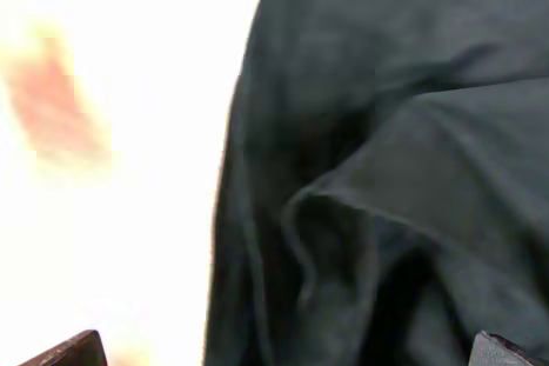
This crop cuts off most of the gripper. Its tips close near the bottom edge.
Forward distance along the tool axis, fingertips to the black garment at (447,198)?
~106 millimeters
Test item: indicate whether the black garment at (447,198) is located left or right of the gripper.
Right
